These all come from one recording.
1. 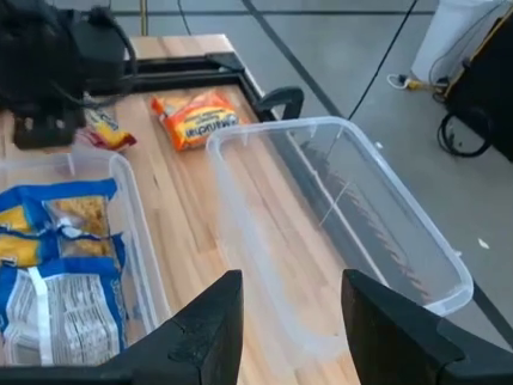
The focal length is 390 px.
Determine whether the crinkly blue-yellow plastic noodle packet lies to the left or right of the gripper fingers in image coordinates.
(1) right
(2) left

2

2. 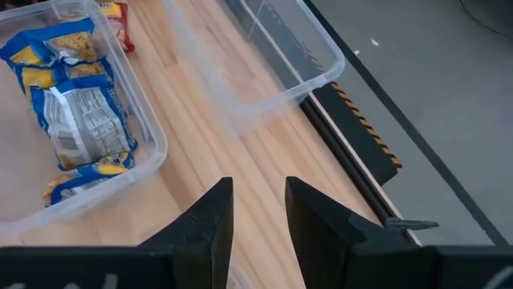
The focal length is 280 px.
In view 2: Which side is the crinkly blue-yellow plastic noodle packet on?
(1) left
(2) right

1

